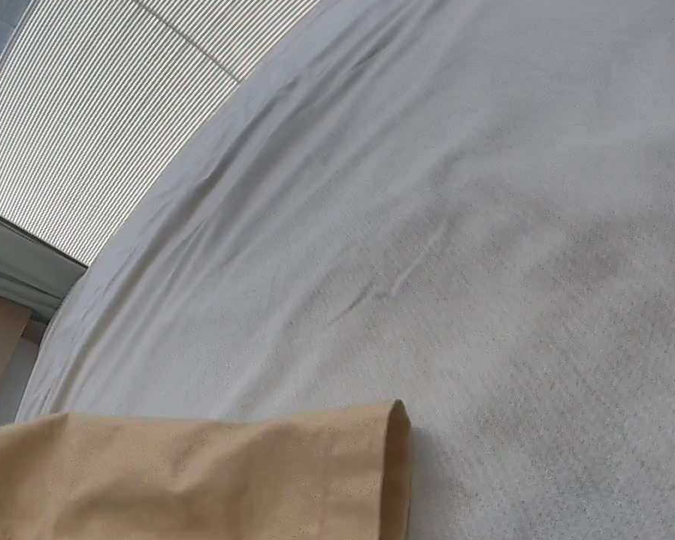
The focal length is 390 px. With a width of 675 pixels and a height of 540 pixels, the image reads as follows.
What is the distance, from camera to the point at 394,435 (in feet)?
0.43

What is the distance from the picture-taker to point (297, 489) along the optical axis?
116mm

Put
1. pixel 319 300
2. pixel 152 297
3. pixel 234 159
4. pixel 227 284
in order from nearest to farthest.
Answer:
pixel 319 300, pixel 227 284, pixel 152 297, pixel 234 159

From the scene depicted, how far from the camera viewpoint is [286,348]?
215mm

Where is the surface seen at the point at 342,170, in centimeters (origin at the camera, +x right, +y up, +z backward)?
(0.5, 7.2, -29.7)

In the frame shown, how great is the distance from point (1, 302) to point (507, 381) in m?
1.55

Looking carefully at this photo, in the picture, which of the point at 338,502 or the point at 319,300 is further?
the point at 319,300

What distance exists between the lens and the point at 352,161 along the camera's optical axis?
29.6cm

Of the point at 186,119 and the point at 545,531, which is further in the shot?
the point at 186,119

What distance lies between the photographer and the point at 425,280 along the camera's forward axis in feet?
0.59

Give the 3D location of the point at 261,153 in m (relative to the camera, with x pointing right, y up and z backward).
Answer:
(-0.080, 0.132, -0.441)

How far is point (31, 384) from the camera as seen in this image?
0.85 meters

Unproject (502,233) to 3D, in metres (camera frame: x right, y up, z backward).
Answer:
(0.069, 0.017, -0.169)

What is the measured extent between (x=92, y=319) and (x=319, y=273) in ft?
1.96

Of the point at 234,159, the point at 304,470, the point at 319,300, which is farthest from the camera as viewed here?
the point at 234,159

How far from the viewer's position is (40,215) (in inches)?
43.87

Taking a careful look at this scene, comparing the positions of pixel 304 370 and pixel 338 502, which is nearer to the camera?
pixel 338 502

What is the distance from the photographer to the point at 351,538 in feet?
0.33

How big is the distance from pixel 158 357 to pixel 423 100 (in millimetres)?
303

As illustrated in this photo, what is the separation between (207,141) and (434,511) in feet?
2.58

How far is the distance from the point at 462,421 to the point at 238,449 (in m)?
0.08

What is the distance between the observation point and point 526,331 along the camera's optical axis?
13.6 centimetres

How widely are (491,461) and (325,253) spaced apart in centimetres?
15.8
